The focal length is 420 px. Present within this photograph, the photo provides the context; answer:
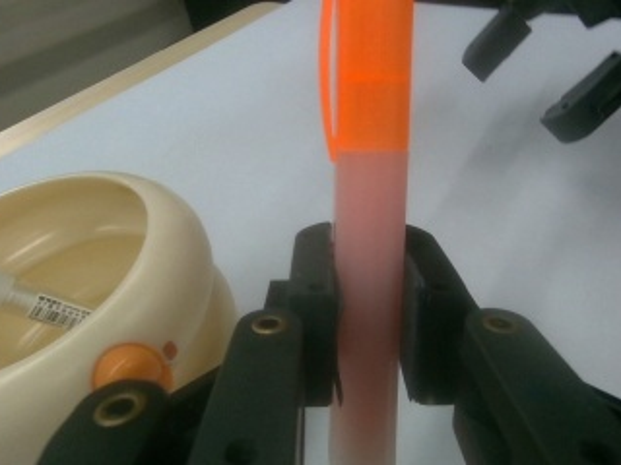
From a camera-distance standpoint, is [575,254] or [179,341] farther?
[575,254]

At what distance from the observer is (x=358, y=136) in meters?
0.072

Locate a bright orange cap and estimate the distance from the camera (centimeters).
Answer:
(371, 146), 7.2 centimeters

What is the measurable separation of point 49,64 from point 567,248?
1.601m

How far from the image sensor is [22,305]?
0.135m

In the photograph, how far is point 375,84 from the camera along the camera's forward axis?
71 millimetres

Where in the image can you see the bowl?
(59, 287)

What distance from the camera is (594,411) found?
0.164ft

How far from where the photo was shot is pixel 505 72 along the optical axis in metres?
0.365

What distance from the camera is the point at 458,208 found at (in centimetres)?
25.6

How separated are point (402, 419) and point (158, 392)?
0.457 ft

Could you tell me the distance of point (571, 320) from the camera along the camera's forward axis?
195 millimetres

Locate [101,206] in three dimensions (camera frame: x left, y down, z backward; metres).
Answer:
(0.079, -0.010, -0.162)

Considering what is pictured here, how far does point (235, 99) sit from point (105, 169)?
0.130m

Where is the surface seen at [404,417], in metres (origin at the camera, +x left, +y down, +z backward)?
(-0.039, 0.078, -0.175)

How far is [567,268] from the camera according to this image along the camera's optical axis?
215mm

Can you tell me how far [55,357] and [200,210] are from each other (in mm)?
191

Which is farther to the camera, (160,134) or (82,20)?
(82,20)

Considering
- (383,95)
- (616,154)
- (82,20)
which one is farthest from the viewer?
(82,20)
